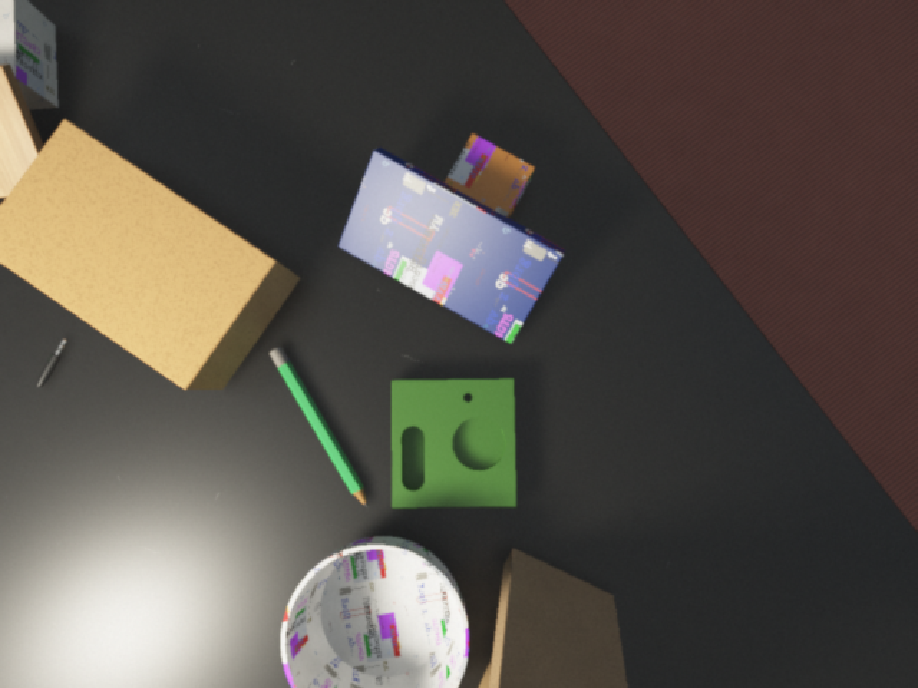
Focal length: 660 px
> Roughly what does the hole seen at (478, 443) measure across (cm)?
3.9 centimeters
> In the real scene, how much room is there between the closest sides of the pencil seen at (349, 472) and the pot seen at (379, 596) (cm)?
2.3 centimeters
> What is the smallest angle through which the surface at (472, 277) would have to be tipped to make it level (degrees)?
35 deg
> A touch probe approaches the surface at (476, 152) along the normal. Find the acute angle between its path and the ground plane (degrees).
90 deg
